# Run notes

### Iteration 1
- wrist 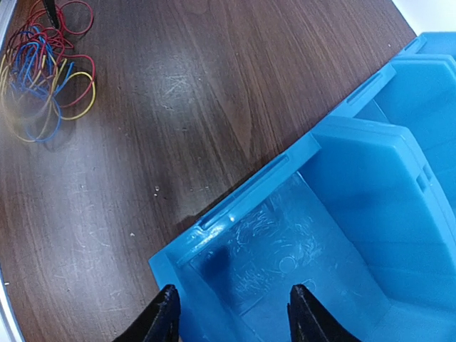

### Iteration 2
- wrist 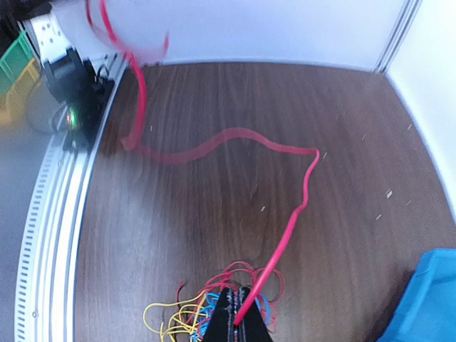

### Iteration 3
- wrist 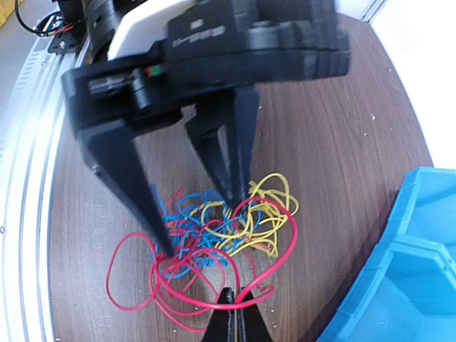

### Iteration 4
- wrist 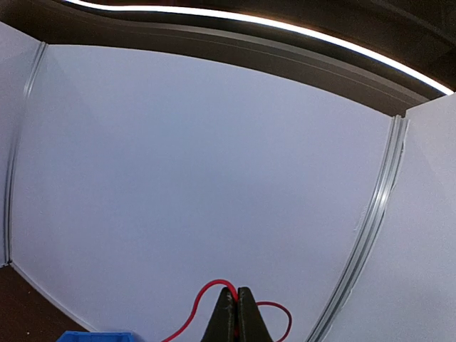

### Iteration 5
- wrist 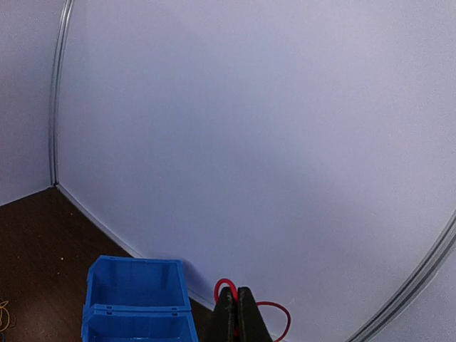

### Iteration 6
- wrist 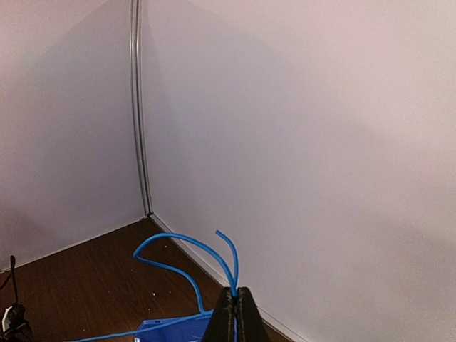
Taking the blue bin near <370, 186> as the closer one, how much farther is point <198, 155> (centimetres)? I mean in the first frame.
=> 5.6 cm.
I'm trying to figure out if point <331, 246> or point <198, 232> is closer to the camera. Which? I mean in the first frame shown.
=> Point <198, 232>.
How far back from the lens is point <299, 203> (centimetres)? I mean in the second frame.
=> 36.2 cm.
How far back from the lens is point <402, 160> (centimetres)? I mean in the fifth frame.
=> 33.5 cm.
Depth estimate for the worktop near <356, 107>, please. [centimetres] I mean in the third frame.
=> 40.4 cm.
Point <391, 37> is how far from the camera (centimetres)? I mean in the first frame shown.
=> 31.2 cm.
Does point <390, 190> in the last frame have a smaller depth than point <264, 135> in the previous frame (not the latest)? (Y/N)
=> Y.
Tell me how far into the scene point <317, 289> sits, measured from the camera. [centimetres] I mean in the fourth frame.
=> 52.6 cm.
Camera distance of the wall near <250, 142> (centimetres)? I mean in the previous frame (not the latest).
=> 44.9 cm.
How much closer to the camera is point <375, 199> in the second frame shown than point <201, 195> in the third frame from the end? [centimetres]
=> 20.3 cm.
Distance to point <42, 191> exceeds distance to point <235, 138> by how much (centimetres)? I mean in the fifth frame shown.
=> 29.8 cm.
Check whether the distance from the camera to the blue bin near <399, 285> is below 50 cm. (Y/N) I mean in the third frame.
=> Y.
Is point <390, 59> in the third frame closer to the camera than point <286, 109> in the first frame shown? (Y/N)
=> N.
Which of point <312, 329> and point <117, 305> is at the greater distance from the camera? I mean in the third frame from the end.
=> Point <117, 305>.
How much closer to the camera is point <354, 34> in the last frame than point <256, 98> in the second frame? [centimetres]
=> 19.3 cm.
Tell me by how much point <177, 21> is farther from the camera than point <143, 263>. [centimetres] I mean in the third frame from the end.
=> 173.7 cm.
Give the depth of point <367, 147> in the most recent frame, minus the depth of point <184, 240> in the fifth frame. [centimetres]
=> -27.6 cm.
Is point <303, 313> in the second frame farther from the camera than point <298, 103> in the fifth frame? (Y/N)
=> N.
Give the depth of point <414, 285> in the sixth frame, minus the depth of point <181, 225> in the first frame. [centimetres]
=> 9.4 cm.
